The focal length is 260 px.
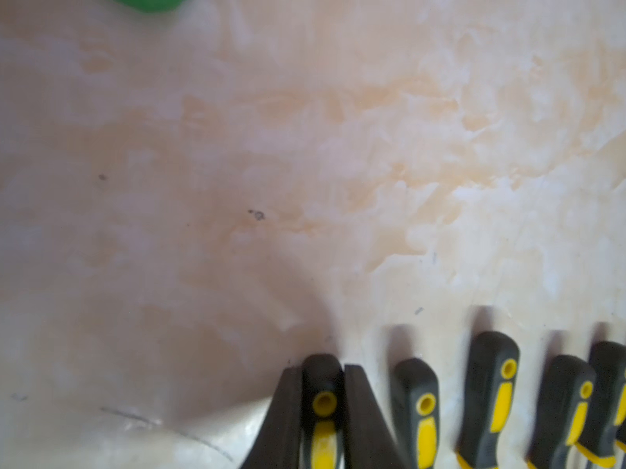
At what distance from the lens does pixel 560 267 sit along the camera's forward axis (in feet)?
0.44

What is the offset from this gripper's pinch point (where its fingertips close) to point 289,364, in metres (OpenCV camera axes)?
(-0.012, -0.003, 0.005)

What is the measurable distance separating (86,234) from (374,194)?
0.315ft

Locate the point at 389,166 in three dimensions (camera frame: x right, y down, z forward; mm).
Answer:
(31, -26, 104)

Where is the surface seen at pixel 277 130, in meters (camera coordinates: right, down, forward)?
(-0.012, -0.034, 0.092)

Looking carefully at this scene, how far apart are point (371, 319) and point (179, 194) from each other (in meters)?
0.08

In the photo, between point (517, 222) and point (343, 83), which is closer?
point (343, 83)

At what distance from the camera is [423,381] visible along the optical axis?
99mm

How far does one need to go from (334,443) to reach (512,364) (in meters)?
0.08

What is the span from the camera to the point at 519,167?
0.12 metres

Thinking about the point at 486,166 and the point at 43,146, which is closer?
the point at 43,146

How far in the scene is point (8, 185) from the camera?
7.5 centimetres

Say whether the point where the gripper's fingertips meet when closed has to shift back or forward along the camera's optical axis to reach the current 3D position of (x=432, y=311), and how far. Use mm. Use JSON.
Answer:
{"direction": "forward", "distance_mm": 19}

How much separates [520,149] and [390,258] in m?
0.08

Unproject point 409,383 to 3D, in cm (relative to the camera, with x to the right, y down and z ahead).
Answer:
(3.7, 5.3, 10.0)

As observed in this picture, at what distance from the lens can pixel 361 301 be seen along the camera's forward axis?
0.11 meters

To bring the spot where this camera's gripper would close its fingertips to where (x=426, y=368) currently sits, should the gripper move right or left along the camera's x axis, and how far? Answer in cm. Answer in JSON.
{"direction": "right", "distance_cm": 4.1}

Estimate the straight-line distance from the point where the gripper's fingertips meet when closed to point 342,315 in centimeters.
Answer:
2.3

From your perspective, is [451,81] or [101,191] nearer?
[101,191]

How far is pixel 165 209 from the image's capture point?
8.5 centimetres

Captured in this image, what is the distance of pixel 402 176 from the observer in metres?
0.11

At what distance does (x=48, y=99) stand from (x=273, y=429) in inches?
4.08

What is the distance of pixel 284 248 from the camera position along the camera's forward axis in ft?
0.32

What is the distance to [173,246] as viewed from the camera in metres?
0.09

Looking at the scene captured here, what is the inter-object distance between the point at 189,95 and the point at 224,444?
113mm
